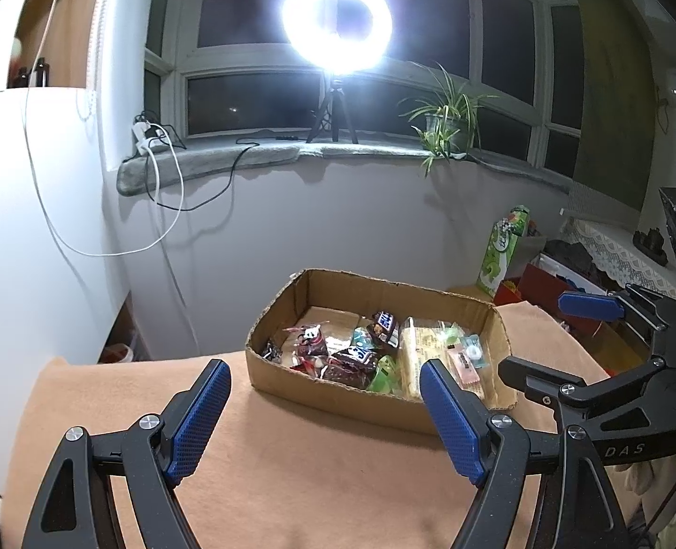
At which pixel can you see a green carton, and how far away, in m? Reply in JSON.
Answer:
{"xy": [502, 250], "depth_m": 0.844}

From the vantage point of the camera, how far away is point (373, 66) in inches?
45.92

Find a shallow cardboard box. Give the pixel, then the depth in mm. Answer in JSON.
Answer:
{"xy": [378, 407], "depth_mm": 223}

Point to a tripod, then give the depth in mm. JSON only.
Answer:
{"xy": [336, 103], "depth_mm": 640}

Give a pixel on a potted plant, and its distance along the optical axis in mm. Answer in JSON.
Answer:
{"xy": [443, 118], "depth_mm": 622}

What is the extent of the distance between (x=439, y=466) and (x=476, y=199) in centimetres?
79.0

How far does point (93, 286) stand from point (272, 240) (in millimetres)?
436

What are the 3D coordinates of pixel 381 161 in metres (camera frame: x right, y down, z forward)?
(0.107, -0.277, 0.662)

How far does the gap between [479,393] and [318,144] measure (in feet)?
2.003

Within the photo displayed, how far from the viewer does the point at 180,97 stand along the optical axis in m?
0.983

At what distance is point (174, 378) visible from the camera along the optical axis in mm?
270

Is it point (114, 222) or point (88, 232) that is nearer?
point (88, 232)

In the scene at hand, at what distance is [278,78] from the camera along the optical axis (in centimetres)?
112.1

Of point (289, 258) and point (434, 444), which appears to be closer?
point (434, 444)

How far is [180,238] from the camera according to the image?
23.96 inches

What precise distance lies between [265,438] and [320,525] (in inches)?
3.85

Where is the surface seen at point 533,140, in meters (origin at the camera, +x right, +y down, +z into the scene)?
(1.459, -1.009, 1.611)

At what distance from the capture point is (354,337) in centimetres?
32.8

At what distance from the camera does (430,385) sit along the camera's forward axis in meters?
0.105

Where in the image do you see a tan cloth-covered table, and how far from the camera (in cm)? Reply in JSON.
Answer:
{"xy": [283, 465], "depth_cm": 20.7}

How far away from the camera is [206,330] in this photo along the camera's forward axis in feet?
2.448
